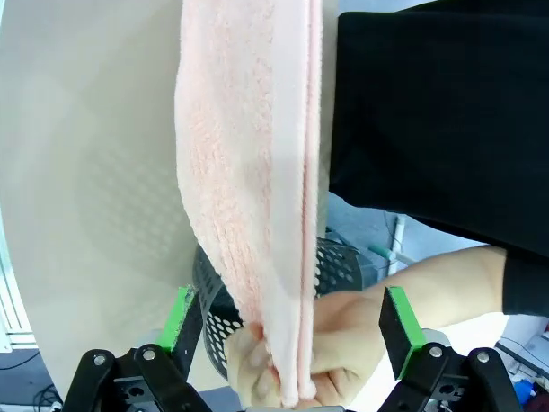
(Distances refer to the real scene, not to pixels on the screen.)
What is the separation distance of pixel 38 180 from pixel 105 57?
0.216m

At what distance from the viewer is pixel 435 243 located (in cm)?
230.7

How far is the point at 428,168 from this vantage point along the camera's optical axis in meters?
0.435

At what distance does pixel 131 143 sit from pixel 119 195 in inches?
3.32

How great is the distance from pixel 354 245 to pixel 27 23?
190.7cm

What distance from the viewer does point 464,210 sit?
1.319 ft

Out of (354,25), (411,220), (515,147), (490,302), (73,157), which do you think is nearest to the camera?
(515,147)

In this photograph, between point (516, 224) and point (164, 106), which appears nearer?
point (516, 224)

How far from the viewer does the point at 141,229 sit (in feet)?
1.651

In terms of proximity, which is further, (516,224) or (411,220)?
(411,220)

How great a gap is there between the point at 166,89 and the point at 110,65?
0.325 feet

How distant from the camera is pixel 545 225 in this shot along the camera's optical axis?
11.57 inches

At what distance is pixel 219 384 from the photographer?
2.137 feet

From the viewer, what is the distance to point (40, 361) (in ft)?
4.260

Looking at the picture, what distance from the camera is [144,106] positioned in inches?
18.06

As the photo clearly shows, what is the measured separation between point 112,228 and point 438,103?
52.8cm

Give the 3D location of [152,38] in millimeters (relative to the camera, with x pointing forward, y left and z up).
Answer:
(433, 190, 260)

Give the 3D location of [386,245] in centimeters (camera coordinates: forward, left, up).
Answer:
(207.0, -74.9, -26.0)

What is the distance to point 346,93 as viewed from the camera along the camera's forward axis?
56.8cm

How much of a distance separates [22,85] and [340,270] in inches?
22.90

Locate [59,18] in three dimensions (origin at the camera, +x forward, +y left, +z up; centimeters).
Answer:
(35.9, 33.0, 28.8)

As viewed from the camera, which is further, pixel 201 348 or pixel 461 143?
pixel 201 348

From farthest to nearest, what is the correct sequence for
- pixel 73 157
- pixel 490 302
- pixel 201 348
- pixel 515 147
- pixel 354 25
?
pixel 201 348
pixel 354 25
pixel 73 157
pixel 490 302
pixel 515 147
